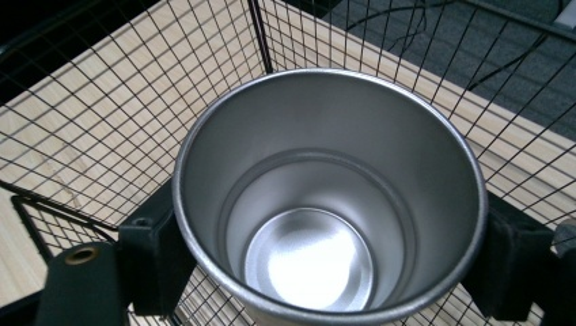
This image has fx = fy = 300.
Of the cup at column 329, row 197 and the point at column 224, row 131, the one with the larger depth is the cup at column 329, row 197.
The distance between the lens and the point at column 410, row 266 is 3.4in.
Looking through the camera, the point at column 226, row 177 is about 3.6in away.
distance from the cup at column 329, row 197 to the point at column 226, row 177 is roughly 1.9in
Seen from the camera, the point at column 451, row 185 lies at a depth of 3.0in.
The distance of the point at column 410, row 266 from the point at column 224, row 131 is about 2.7in.
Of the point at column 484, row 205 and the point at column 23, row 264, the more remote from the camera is the point at column 23, row 264.
